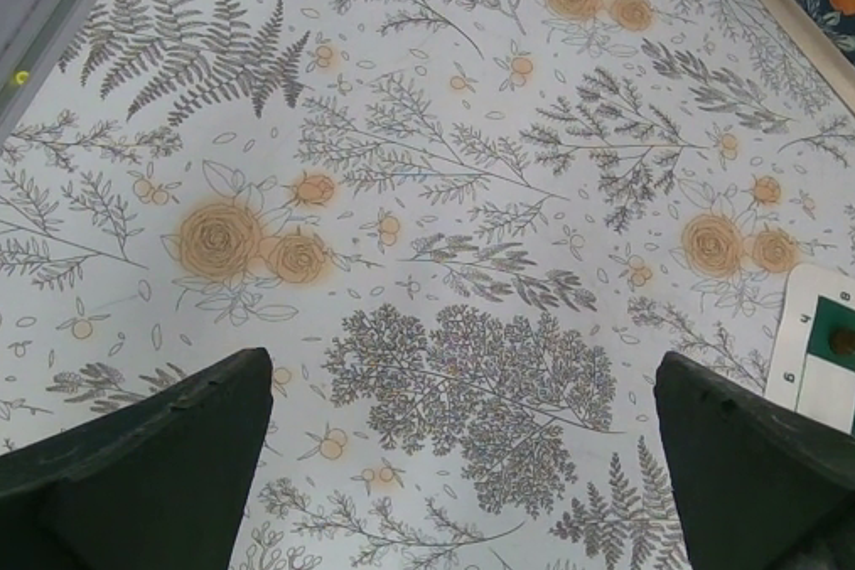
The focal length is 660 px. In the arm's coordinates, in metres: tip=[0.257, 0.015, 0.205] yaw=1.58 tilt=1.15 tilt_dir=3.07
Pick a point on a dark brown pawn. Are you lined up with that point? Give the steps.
Dark brown pawn: at (845, 341)
Spot straight below the gripper: (393, 419)
Error right in the picture ≈ 0.263 m
Error up in the picture ≈ 0.050 m
Picture right, in the arm's axes = (cos(yaw), sin(yaw)) = (cos(1.58), sin(1.58)) = (-0.009, 1.000)
Picture up, in the arm's axes = (-sin(yaw), cos(yaw)) = (-1.000, -0.009)
Move = error right × picture right + error up × picture up = 0.263 × (-0.009, 1.000) + 0.050 × (-1.000, -0.009) = (-0.052, 0.263) m
Goal = tip + move = (0.257, 0.015) + (-0.052, 0.263) = (0.205, 0.278) m
Length of the move = √((-0.052)² + 0.263²) = 0.268 m
Lined up (within 0.02 m)? 0.268 ≥ 0.02, so no
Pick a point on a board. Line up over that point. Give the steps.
Board: at (830, 387)
Spot straight below the gripper: (393, 419)
Error right in the picture ≈ 0.253 m
Error up in the picture ≈ 0.023 m
Picture right, in the arm's axes = (cos(yaw), sin(yaw)) = (cos(1.58), sin(1.58)) = (-0.009, 1.000)
Picture up, in the arm's axes = (-sin(yaw), cos(yaw)) = (-1.000, -0.009)
Move = error right × picture right + error up × picture up = 0.253 × (-0.009, 1.000) + 0.023 × (-1.000, -0.009) = (-0.025, 0.253) m
Goal = tip + move = (0.257, 0.015) + (-0.025, 0.253) = (0.232, 0.268) m
Length of the move = √((-0.025)² + 0.253²) = 0.254 m
Lined up already (within 0.02 m)? 0.254 ≥ 0.02, so no
